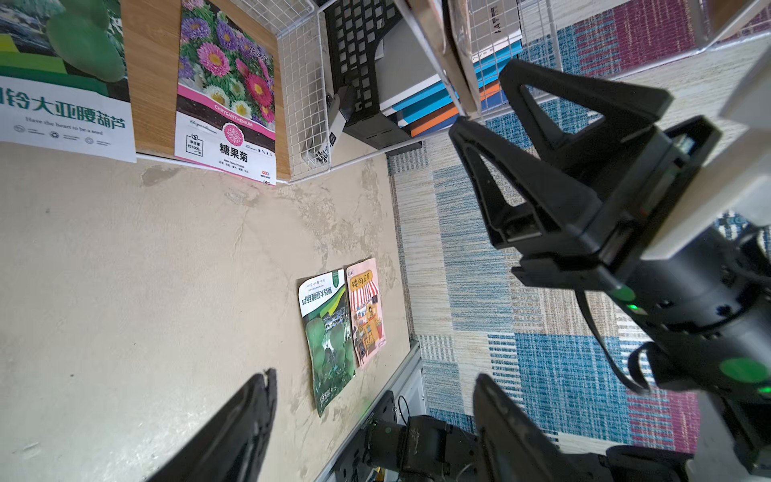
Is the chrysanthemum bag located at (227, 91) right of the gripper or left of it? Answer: Left.
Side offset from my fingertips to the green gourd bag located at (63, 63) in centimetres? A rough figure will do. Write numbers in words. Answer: Left by twenty-one centimetres.
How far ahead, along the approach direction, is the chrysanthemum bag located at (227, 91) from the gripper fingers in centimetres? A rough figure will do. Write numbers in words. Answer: Twenty-seven centimetres.
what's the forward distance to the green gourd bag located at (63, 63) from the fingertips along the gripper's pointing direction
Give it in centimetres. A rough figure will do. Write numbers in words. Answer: Fifteen centimetres.
